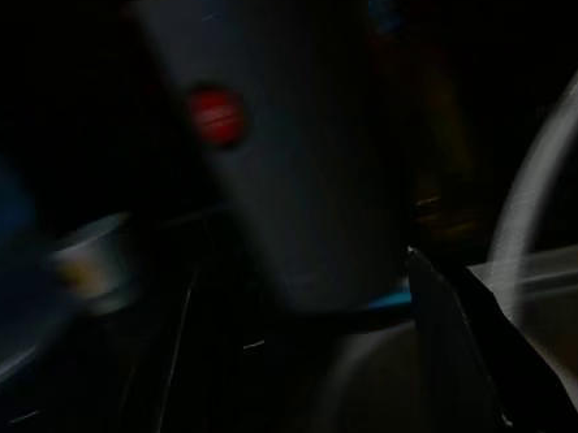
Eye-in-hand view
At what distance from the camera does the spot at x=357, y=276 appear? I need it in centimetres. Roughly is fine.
36 centimetres.
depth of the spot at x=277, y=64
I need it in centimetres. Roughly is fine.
Depth: 30 centimetres.
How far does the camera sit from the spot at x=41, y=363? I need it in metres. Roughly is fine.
Its depth is about 0.49 metres.
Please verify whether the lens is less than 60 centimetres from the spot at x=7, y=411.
Yes
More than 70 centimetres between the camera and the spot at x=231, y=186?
No
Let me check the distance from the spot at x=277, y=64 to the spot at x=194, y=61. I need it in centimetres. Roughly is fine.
It's about 5 centimetres.
